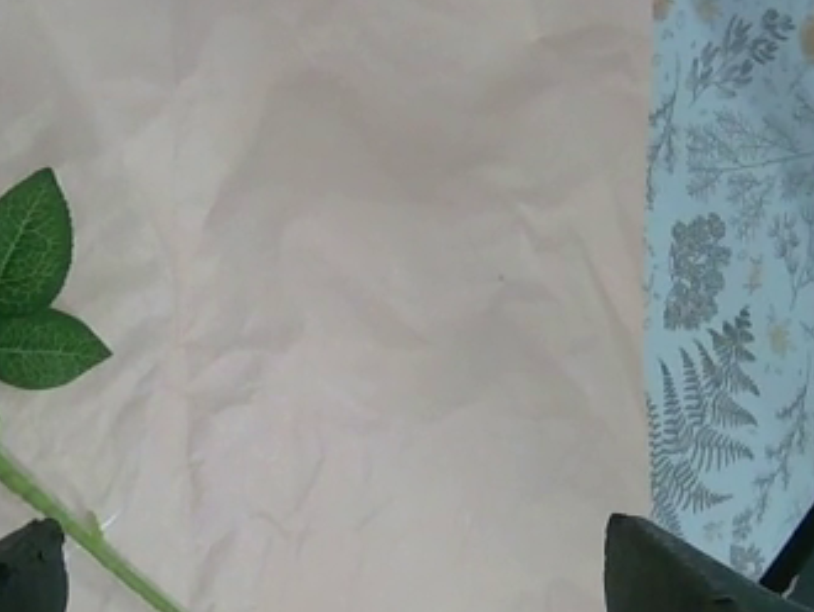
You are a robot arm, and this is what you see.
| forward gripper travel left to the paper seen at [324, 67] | 28 cm |
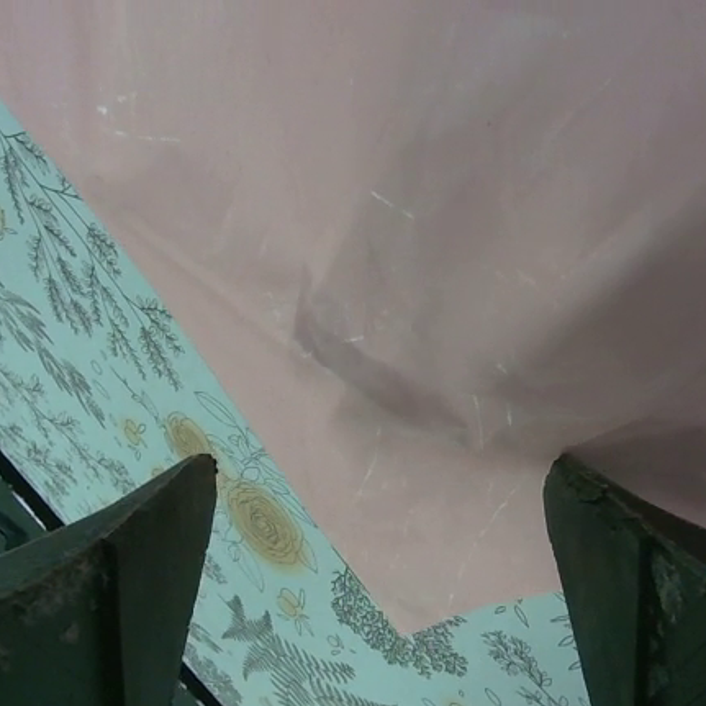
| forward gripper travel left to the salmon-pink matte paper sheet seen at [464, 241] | 3 cm |
